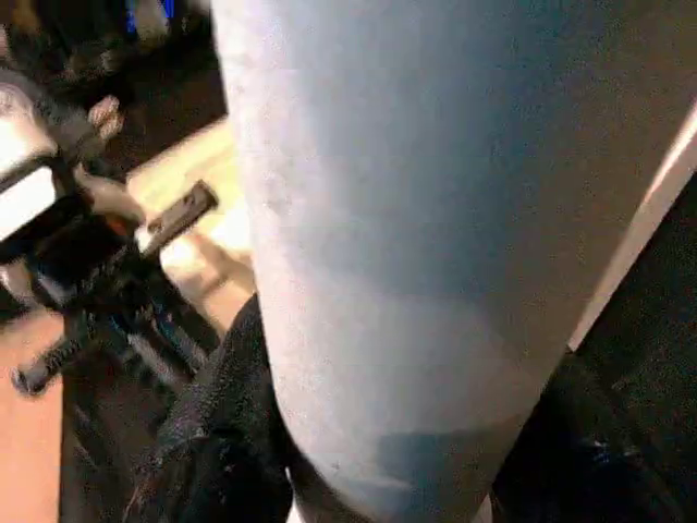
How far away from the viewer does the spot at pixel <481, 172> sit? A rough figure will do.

around 4 cm

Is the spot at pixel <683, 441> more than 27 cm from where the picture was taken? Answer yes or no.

no

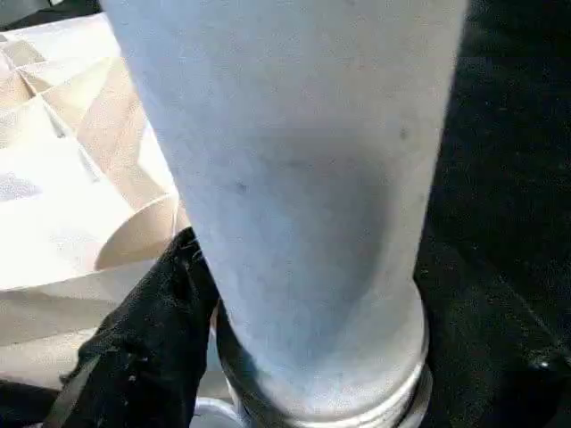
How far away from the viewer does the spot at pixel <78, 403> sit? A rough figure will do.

around 6 cm

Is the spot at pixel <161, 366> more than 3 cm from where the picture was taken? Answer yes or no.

yes

